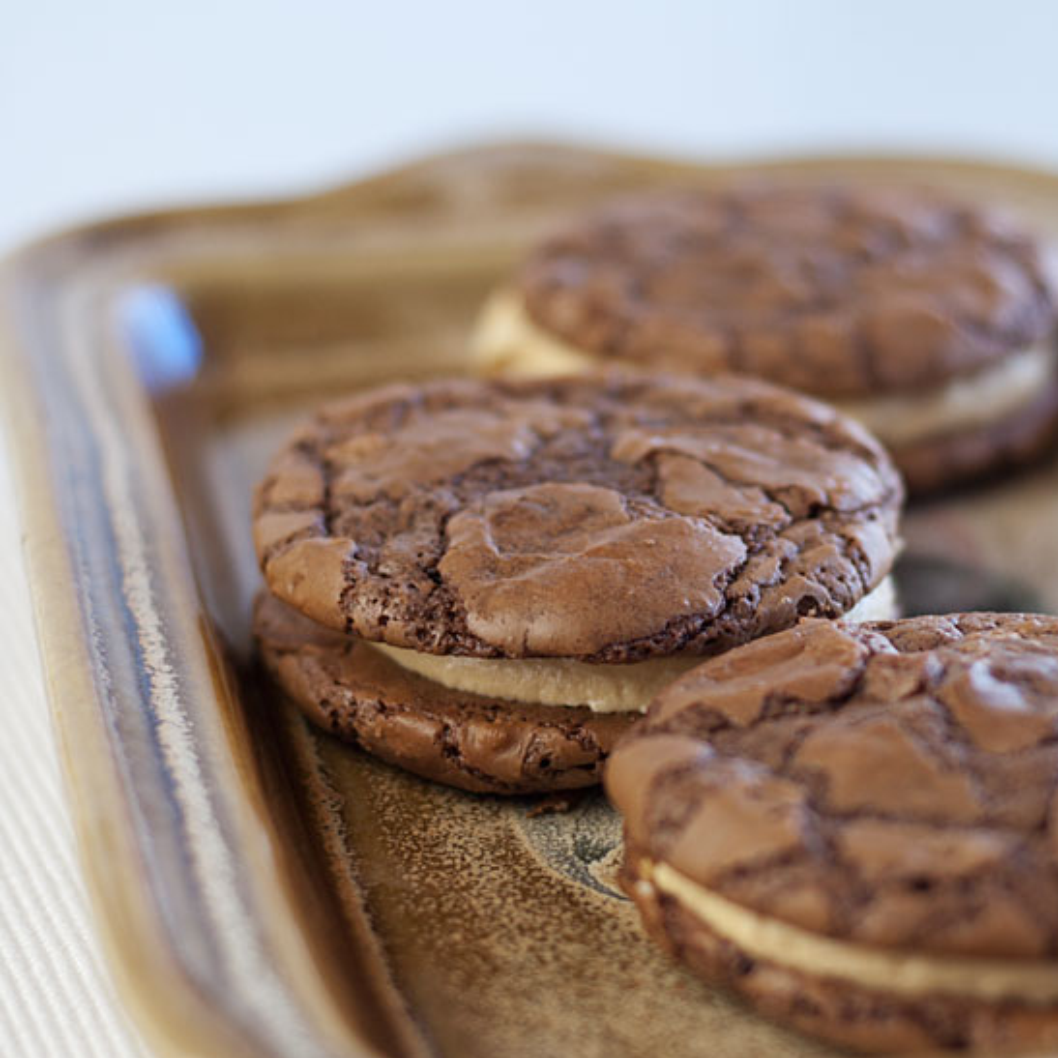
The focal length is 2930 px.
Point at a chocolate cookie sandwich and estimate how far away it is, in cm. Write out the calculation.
Position in the image: (550, 558)
Opposite edges: (260, 621), (898, 482)
Apparent span = sqrt((898 - 260)^2 + (621 - 482)^2) = 653 px
True span: about 7.2 cm
Depth = focal length * true span / apparent span = 2930 * 7.2 / 653 = 32.3 cm
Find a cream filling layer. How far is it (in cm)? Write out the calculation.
Position in the image: (879, 411)
Opposite edges: (472, 341), (1029, 399)
Apparent span = sqrt((1029 - 472)^2 + (399 - 341)^2) = 560 px
True span: about 7.4 cm
Depth = focal length * true span / apparent span = 2930 * 7.4 / 560 = 38.7 cm
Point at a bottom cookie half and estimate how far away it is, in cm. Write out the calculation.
Position in the image: (428, 714)
Opposite edges: (258, 645), (598, 776)
Apparent span = sqrt((598 - 258)^2 + (776 - 645)^2) = 364 px
True span: about 4.0 cm
Depth = focal length * true span / apparent span = 2930 * 4.0 / 364 = 32.2 cm
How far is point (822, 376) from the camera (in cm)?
37.4
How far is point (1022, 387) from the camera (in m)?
0.39
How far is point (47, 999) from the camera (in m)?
0.30
